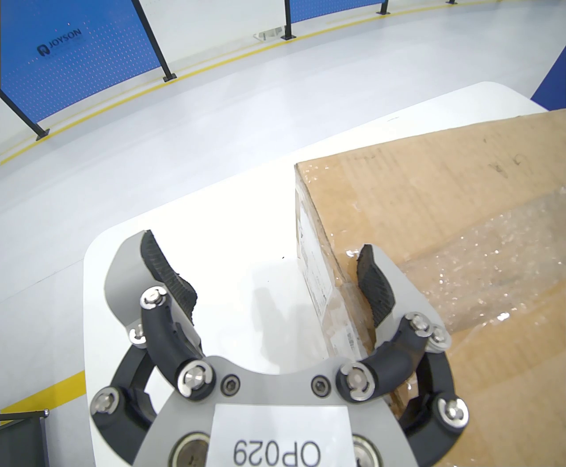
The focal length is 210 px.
(1) 0.78 metres — is pixel (108, 65) closer than that to the camera? (yes/no)
Solution: No.
(2) How far from the camera would you say pixel (103, 251) is? Round it. Reply in plain English.
Solution: 0.33 metres.
(3) Distance from camera to pixel (418, 244): does it exceed 0.06 metres? (yes/no)
Solution: Yes.
(4) Which has more distance from the camera: pixel (107, 27) or pixel (411, 117)? Reply in plain English.
Solution: Pixel (107, 27) is more distant.
(5) Estimate the camera's range to pixel (196, 85). Round it. Reply in plain English.
Solution: The camera is 1.97 metres from pixel (196, 85).
(6) What's the range from the camera to pixel (125, 224)? Round it. Reply in plain English.
Solution: Around 0.35 metres.
